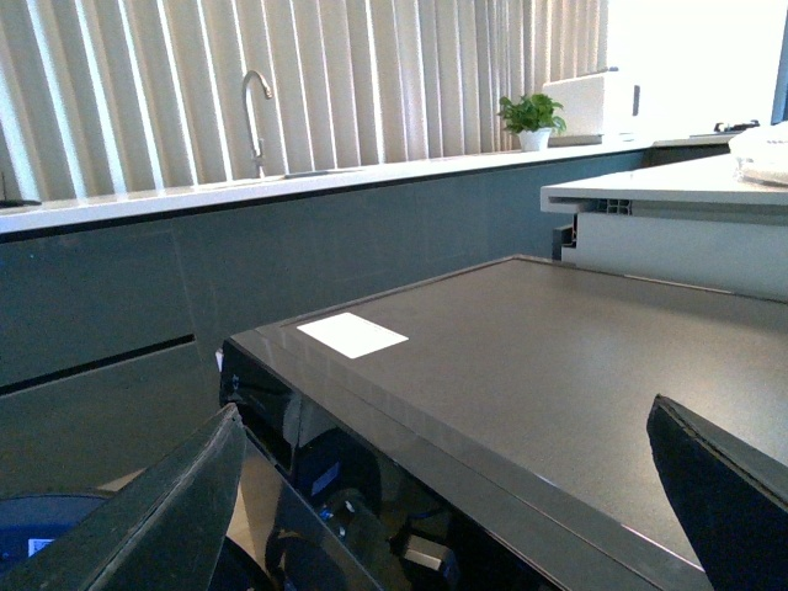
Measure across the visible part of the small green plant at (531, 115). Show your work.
Physical span ≈ 16.9 cm
Endpoints: (531, 95), (532, 131)
Span in the image = √((532 - 531)² + (131 - 95)²) = 36 px
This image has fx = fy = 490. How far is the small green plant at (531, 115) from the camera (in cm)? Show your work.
Depth = focal length × physical span / span in the image = 490 × 16.9 / 36 = 230.0 cm
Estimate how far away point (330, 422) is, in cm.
39.0
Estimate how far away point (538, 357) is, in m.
0.461
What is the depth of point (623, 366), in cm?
43.4
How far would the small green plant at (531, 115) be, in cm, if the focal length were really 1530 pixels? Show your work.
Depth = focal length × physical span / span in the image = 1530 × 16.9 / 36 = 718.2 cm
